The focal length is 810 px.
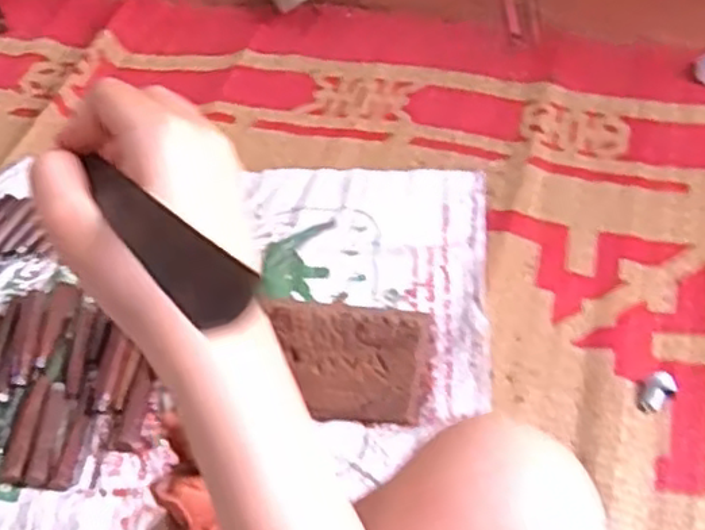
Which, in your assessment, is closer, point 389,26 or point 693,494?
point 693,494

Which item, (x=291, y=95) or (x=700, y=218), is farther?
(x=291, y=95)

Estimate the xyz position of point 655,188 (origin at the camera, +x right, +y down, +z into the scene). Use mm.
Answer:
(360, -91, 951)

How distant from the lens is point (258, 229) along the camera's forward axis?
0.968m

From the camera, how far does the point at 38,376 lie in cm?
85.3

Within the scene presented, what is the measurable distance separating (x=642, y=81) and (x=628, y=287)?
351mm

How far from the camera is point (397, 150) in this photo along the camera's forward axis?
103.8 cm

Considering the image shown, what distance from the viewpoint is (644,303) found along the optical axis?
33.32 inches

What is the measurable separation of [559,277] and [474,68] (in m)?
0.394

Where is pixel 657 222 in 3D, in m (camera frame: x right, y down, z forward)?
(0.348, -0.049, 0.915)

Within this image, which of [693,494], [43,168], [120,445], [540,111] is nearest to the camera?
[43,168]

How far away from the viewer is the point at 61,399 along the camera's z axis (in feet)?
2.705

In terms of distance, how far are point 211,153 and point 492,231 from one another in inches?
25.58

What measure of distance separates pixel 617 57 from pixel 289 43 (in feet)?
1.546

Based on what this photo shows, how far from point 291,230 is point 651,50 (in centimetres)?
57.1

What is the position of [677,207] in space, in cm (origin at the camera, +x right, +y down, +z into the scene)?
(37.6, -6.6, 92.6)

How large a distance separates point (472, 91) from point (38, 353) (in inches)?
25.45

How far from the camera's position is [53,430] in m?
0.807

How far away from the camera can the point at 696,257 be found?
0.876 meters

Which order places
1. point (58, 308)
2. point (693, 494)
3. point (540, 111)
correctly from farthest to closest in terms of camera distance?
point (540, 111), point (58, 308), point (693, 494)

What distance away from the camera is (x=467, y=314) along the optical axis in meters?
0.837

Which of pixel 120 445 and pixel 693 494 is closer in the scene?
pixel 693 494

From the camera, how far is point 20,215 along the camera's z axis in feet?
3.273
